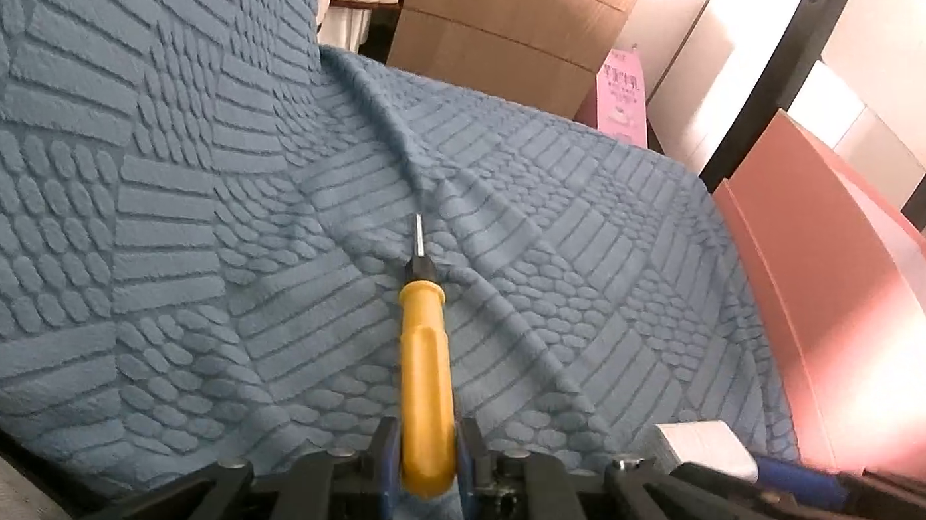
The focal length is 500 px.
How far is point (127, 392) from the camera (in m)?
0.148
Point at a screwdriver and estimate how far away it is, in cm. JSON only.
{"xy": [428, 426], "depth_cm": 14.1}
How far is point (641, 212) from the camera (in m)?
0.341
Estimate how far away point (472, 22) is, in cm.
79.3
